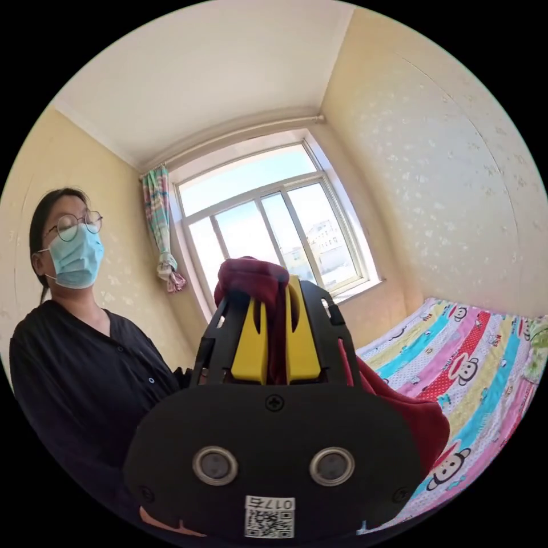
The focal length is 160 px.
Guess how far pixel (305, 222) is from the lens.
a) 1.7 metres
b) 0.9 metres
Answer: a
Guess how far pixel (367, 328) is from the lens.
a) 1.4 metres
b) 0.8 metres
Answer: a
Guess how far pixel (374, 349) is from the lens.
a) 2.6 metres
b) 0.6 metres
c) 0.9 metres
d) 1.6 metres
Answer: c
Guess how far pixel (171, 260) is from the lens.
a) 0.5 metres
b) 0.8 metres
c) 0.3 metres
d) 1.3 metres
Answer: d
